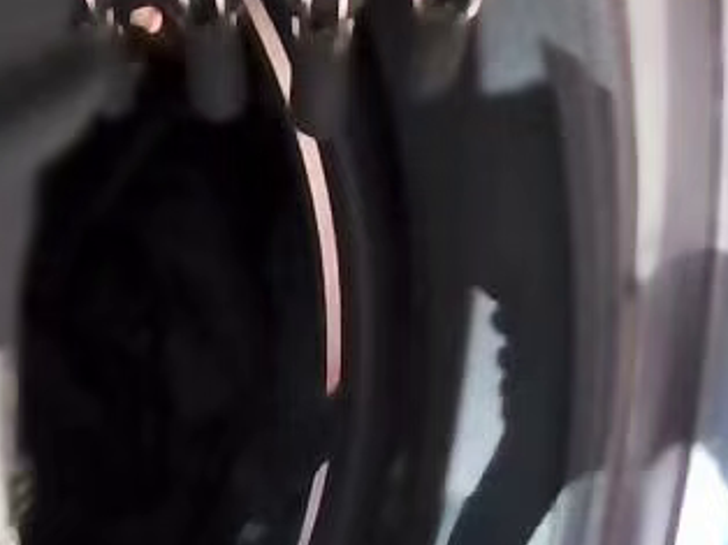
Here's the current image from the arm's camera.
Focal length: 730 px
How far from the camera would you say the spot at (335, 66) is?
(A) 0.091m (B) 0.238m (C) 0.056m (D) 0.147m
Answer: D
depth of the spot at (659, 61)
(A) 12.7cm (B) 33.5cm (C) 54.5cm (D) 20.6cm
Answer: D
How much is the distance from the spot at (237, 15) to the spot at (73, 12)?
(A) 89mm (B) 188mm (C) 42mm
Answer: A
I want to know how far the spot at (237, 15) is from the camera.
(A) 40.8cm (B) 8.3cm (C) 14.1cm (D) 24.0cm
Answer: C
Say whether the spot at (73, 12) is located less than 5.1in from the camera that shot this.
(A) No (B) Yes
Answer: B
